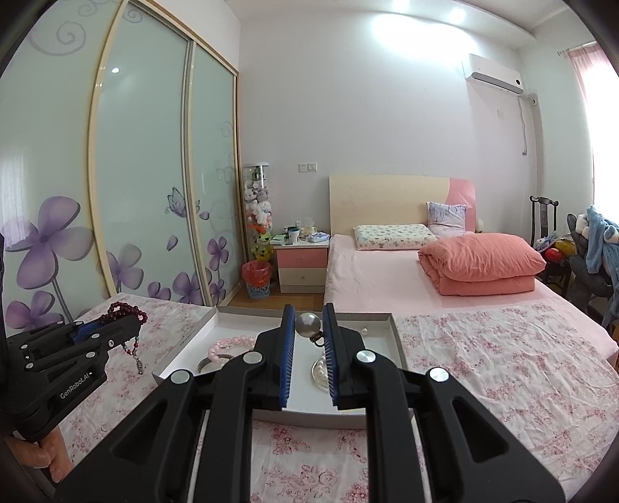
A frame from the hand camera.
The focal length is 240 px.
Prompt: Compared with the spot at pixel [388, 251], is the spot at pixel [370, 194] closer to the camera?
Response: No

Prompt: What depth would a depth sensor at the camera report for the spot at pixel [366, 229] (metres)?
Response: The spot at pixel [366, 229] sits about 1.99 m away.

Prompt: What's the camera depth reading for the spot at pixel [383, 134] (metres)?
Response: Looks like 2.01 m.

Prompt: How far away does the spot at pixel [233, 120] sit from the point where this was shot (metres)?
Response: That's 2.06 m.

